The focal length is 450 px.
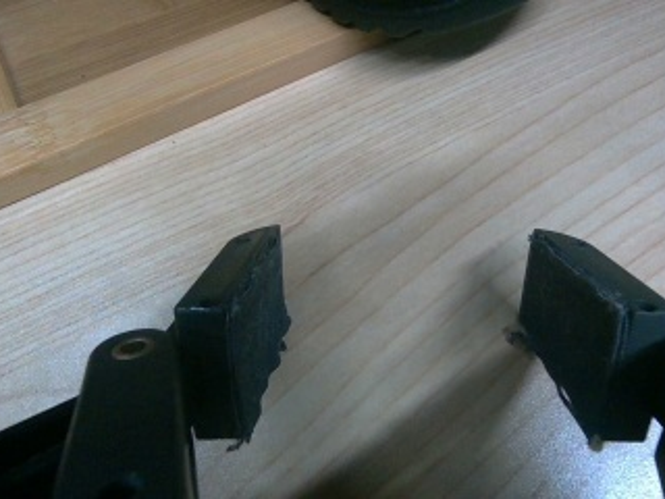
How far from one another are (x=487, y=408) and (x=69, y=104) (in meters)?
0.13

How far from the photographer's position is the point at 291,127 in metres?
0.13

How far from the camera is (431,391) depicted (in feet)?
0.33

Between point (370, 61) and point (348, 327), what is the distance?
87 mm

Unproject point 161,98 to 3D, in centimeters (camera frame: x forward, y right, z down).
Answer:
(12.7, -4.7, -4.1)

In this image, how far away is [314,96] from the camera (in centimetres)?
13.8

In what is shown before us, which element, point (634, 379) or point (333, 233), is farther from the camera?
point (333, 233)

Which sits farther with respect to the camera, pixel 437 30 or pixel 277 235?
pixel 437 30

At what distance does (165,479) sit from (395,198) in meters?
0.09

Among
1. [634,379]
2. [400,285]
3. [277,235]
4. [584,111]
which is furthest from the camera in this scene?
[584,111]

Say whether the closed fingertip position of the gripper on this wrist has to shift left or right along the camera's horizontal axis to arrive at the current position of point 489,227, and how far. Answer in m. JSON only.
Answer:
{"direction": "right", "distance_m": 0.024}

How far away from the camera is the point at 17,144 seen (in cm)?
12.2

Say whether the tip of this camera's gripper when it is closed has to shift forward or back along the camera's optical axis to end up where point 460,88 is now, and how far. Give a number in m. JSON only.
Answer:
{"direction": "forward", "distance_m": 0.024}

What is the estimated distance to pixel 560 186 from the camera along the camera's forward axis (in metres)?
0.12

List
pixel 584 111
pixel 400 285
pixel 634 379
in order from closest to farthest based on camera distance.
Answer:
pixel 634 379 → pixel 400 285 → pixel 584 111

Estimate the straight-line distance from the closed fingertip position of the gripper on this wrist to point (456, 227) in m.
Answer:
0.02

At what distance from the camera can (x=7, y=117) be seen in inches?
4.95

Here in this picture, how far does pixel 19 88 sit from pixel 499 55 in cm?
14.5

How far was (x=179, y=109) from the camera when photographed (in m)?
0.13

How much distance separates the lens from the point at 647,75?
5.35 inches

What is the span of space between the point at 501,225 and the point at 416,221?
0.074 ft

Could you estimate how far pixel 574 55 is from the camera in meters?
0.14

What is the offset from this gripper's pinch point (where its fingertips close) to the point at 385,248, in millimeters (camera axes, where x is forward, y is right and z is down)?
(2, -4, -8)

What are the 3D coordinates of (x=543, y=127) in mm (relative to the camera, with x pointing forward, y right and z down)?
(129, 62, -36)

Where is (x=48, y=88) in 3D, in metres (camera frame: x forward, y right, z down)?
(0.136, -0.082, -0.047)

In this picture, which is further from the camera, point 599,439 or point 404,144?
point 404,144
